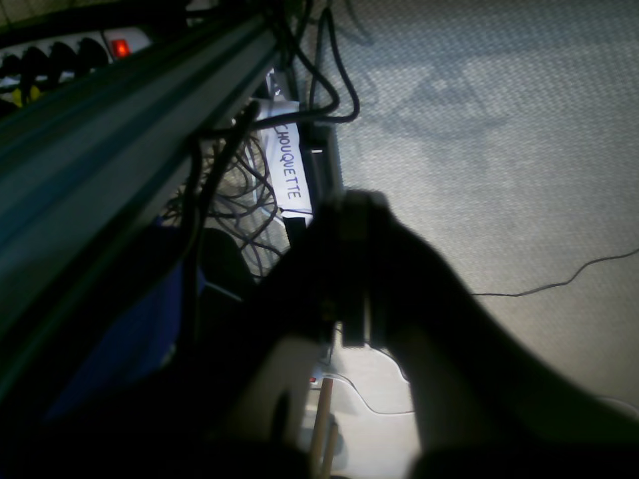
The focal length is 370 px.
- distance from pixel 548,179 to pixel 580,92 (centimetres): 15
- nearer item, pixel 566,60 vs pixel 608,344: pixel 566,60
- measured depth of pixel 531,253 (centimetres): 70
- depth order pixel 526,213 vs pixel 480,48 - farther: pixel 526,213
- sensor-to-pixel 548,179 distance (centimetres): 61
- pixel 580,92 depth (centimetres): 52
